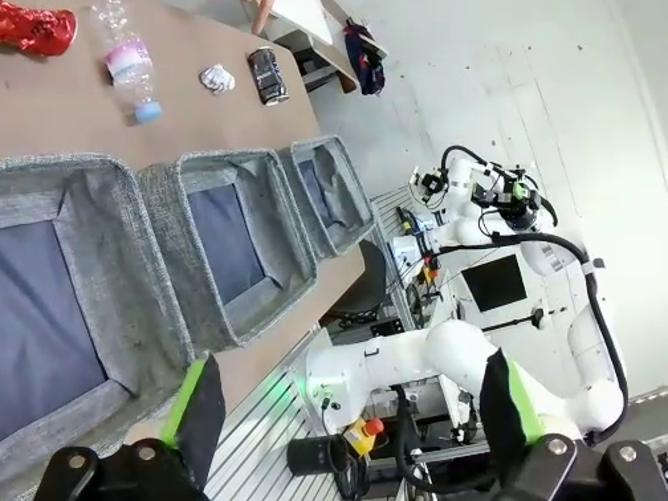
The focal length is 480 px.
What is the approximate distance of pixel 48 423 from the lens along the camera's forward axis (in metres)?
0.333

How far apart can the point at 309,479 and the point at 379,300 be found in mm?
875

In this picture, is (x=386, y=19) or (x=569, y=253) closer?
(x=569, y=253)

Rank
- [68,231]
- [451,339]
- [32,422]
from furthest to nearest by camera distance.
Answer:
[451,339], [68,231], [32,422]

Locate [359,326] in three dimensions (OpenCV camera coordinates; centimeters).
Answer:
(11.9, 35.1, 219.7)

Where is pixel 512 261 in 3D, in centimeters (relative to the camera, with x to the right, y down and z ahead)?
(109.0, 7.1, 281.5)

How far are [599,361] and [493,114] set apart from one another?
119.31 inches

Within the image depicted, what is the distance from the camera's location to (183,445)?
0.341ft

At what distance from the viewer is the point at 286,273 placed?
0.753 metres

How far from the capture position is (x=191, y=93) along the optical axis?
688mm

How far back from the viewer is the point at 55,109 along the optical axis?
0.431 meters

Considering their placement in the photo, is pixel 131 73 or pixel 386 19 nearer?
pixel 131 73

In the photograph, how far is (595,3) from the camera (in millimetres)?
3059

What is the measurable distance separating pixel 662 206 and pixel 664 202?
41mm

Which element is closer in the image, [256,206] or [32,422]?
[32,422]

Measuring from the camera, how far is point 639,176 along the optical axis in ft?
10.692

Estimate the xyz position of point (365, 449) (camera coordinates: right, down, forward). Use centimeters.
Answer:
(7.6, 48.1, 109.6)

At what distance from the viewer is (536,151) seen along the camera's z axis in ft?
11.386

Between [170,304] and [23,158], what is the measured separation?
18.4cm

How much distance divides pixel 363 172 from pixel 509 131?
4.014ft

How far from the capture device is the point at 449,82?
355.3 centimetres

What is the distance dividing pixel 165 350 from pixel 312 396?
0.653m

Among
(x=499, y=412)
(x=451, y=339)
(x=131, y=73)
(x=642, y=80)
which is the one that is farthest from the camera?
(x=642, y=80)
